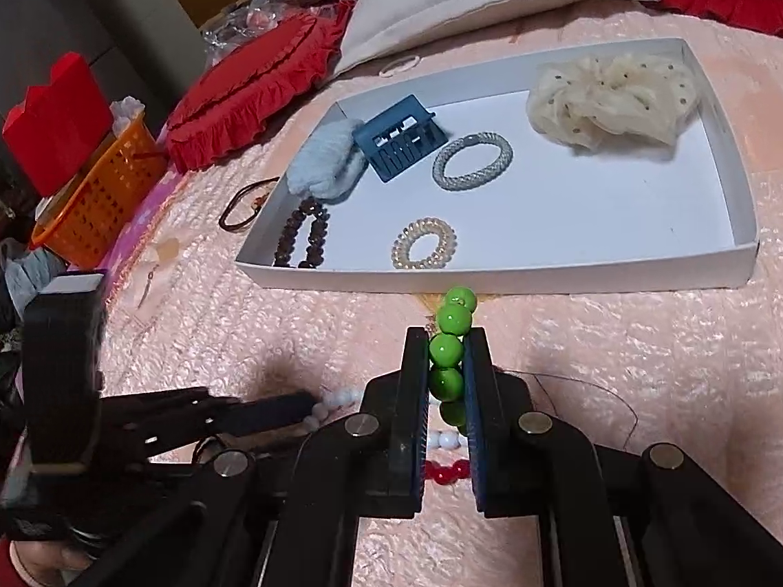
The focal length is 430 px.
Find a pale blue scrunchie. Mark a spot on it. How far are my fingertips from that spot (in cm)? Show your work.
Where the fingertips would meet: pixel (438, 350), depth ≈ 12.9 cm
Pale blue scrunchie: pixel (320, 161), depth ≈ 33.6 cm
Forward = object depth - fingertip depth = 33.6 - 12.9 = 20.7 cm
Right of the fingertips ≈ -9.5 cm
Down from the fingertips ≈ -9.6 cm
Distance = √(forward² + right² + down²) = √(20.7² + (-9.5)² + (-9.6)²) = 24.7 cm
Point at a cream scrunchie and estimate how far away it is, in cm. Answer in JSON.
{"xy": [614, 105], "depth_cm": 23.2}
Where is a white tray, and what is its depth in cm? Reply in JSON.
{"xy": [744, 228], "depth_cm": 17.2}
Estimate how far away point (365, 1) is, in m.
0.49
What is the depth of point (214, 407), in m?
0.19
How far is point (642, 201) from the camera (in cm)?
22.8
